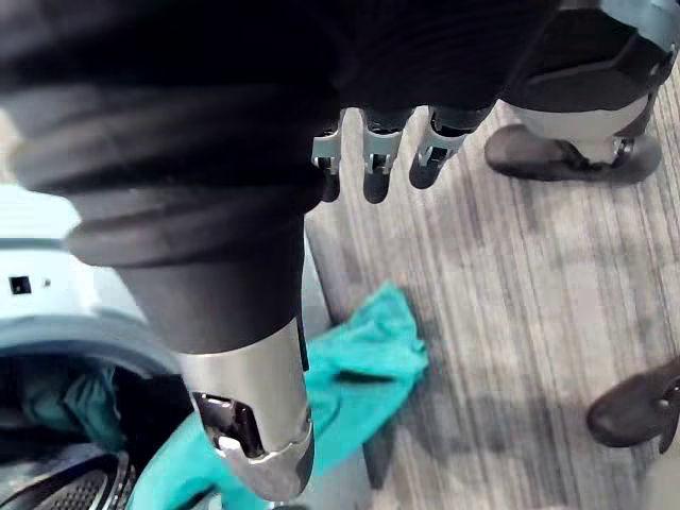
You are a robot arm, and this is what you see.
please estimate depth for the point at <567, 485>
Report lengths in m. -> 0.448 metres or so.
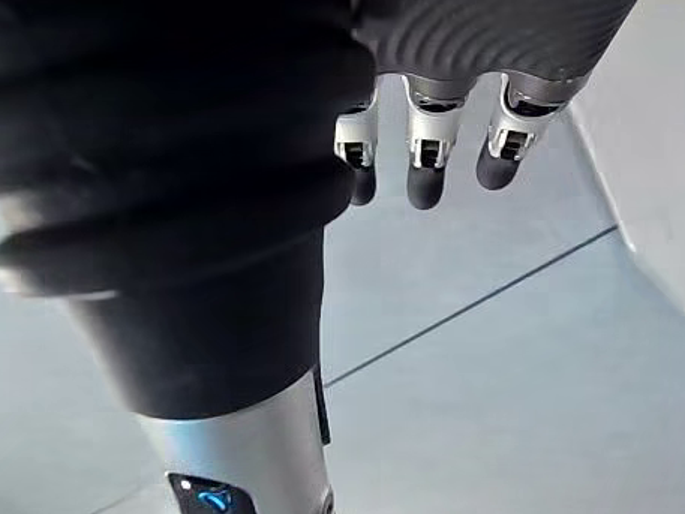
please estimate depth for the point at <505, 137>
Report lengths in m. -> 0.155 metres or so.
